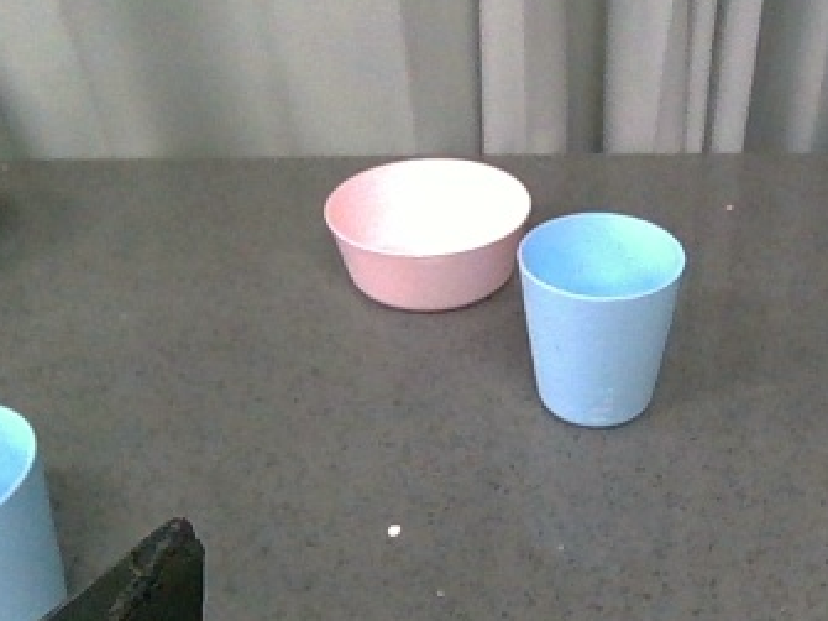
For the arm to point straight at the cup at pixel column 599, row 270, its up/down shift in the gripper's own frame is 16 cm down.
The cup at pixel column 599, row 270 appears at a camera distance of 50 cm.
